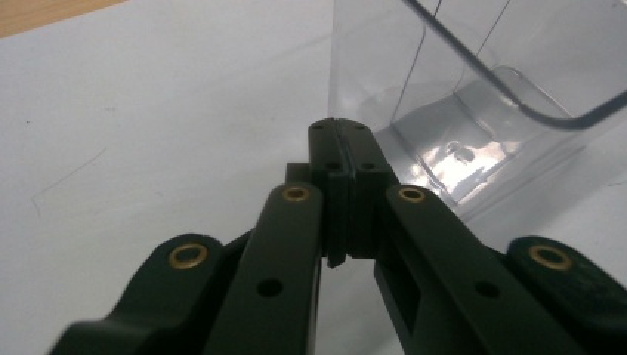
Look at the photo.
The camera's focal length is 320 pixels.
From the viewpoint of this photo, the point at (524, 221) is six inches away.
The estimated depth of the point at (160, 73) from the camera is seven inches.
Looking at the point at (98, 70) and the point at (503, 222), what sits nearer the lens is the point at (503, 222).
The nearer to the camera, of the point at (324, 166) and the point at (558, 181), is the point at (324, 166).
